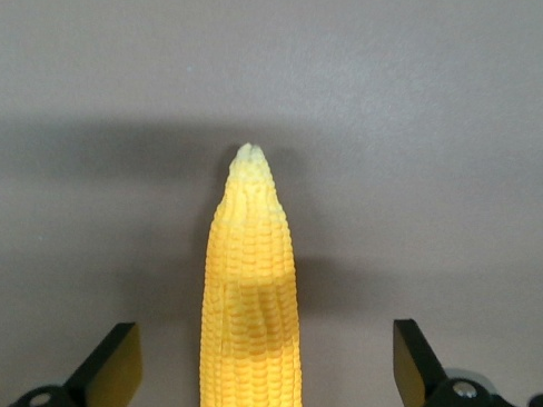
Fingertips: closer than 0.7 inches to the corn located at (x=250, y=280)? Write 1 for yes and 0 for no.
0

